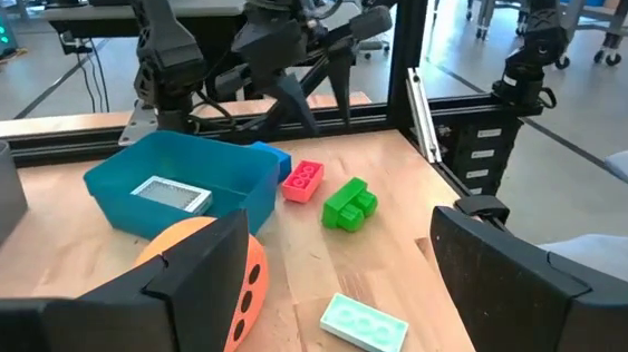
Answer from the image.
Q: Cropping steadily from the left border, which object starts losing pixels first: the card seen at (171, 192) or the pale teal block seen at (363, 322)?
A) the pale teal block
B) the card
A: B
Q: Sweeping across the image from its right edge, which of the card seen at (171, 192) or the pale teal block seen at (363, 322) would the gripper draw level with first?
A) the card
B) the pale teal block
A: B
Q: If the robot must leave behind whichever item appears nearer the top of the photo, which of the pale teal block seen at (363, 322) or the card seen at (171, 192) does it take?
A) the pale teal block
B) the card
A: A
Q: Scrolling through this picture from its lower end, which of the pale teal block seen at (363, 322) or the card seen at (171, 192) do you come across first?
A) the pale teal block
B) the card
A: A
